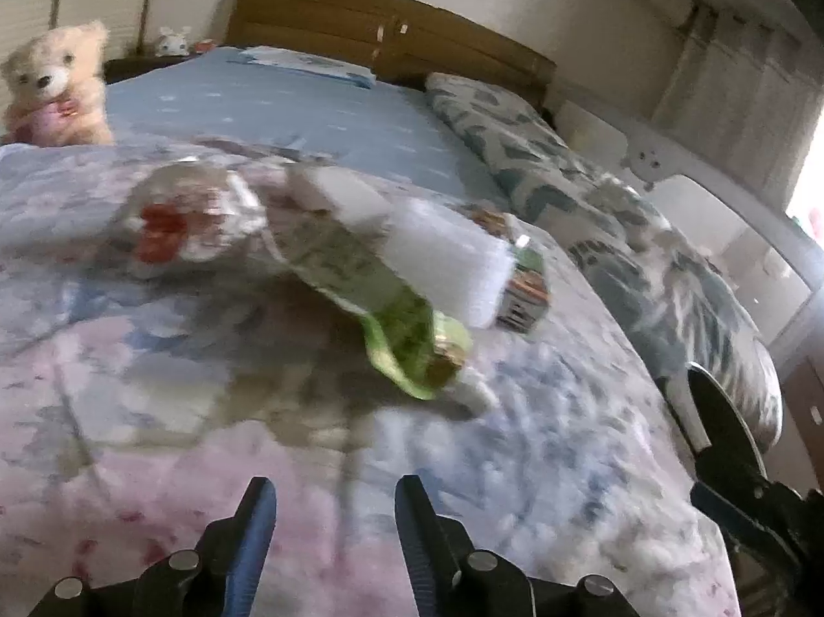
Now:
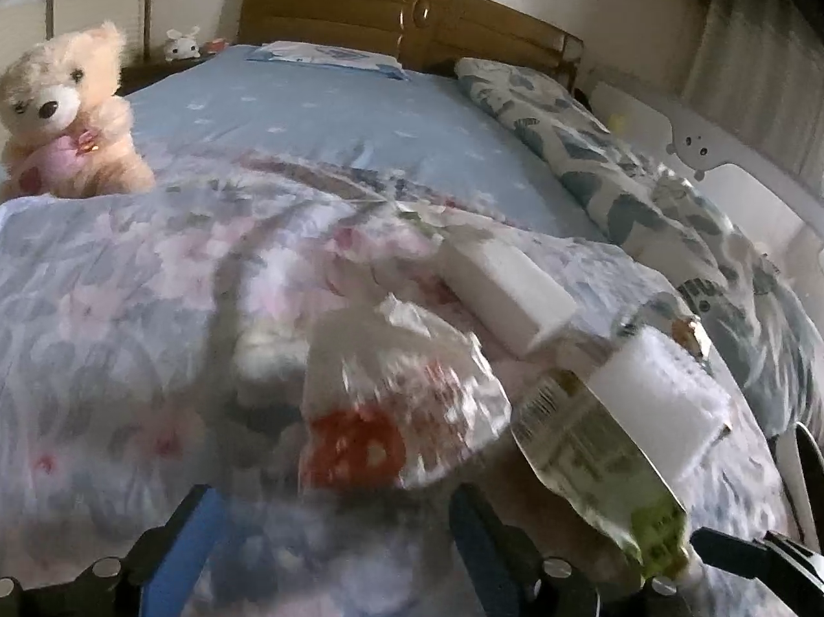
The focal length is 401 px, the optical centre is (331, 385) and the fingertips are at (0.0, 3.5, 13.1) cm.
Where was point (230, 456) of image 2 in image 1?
[104, 263]
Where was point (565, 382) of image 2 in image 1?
[318, 214]
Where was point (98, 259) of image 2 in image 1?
[60, 180]
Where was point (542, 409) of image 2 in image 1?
[298, 229]
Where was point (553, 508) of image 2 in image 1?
[312, 309]
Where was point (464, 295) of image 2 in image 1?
[298, 200]
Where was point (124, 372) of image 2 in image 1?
[59, 229]
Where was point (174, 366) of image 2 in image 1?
[89, 227]
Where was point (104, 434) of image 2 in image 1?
[38, 254]
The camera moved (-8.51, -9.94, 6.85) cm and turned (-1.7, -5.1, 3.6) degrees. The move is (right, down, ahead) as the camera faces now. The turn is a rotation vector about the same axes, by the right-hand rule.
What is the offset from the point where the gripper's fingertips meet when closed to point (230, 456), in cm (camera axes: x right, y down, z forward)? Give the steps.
In image 1: (104, 263)
Lens distortion: too large to triangulate
Depth: about 14.7 cm
Right of the camera = (x - centre x) * depth / focal length = (230 - 331) * 14.7 / 401 = -3.7 cm
Down from the camera = (y - centre y) * depth / focal length = (456 - 385) * 14.7 / 401 = 2.6 cm
From the fingertips = (right, down, depth) - fingertips = (-3.7, 2.6, 14.7) - (0.0, 3.5, 13.1) = (-3.7, -0.9, 1.6) cm
Between the fingers? no
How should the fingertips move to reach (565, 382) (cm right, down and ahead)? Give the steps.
In image 1: (318, 214)
Lens distortion: too large to triangulate
Depth: about 13.7 cm
Right of the camera: about 9.1 cm
Down from the camera: about -0.1 cm
From the fingertips = (right, down, depth) - fingertips = (9.1, -0.1, 13.7) - (0.0, 3.5, 13.1) = (9.1, -3.6, 0.6) cm
Between the fingers? no
